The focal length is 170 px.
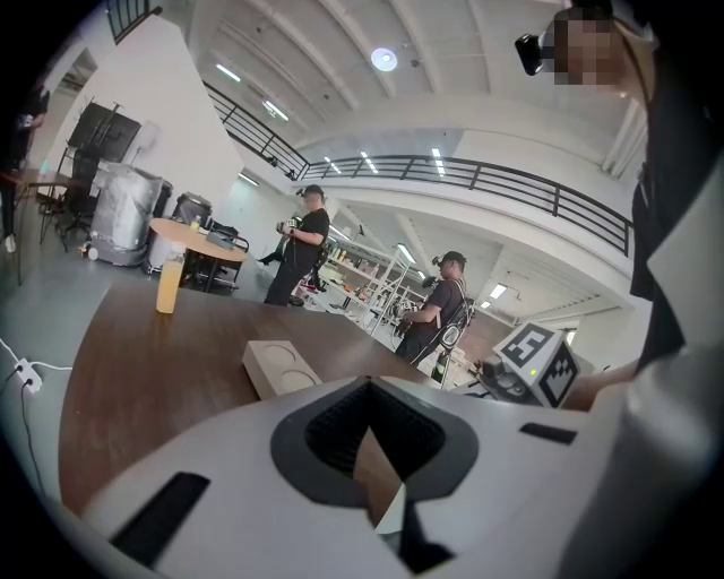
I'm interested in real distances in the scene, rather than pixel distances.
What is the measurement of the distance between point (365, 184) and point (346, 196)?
1.670 feet

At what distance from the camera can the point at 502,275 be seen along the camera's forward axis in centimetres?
318.0

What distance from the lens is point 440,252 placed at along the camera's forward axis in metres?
4.222

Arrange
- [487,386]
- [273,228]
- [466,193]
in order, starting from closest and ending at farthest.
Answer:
1. [487,386]
2. [466,193]
3. [273,228]

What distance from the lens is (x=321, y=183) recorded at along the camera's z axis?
3677mm

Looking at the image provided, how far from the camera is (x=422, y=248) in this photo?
4395mm

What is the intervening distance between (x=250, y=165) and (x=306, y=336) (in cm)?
558.0

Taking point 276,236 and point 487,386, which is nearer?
point 487,386

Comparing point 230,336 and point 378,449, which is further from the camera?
point 230,336

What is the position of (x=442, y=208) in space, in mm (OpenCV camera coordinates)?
(1100, -1190, 2183)

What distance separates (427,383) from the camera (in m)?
0.789

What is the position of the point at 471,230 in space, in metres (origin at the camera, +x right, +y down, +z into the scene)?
(1.460, -0.857, 2.081)

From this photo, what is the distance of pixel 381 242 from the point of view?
5.759m

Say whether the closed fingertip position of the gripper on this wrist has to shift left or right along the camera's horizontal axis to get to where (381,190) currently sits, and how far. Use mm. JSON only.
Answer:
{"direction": "right", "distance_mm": 276}

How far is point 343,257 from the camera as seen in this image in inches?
122.53

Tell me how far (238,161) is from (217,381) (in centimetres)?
411.5

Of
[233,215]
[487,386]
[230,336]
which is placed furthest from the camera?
[233,215]

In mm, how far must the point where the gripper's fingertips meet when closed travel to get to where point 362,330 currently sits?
1050

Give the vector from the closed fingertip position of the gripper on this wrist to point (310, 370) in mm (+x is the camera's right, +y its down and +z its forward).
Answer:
(-140, 135, 267)

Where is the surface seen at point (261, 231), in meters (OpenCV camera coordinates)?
(-3.759, -2.195, 5.453)

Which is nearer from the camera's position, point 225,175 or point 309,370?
point 309,370

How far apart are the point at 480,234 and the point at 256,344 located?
8.746ft

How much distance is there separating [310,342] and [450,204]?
252.4cm

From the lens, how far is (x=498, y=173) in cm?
202.5

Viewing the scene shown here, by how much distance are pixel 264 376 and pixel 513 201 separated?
289.8cm

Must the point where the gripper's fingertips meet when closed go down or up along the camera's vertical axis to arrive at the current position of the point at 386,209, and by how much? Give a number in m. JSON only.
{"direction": "up", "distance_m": 1.506}

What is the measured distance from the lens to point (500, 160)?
6.712 feet
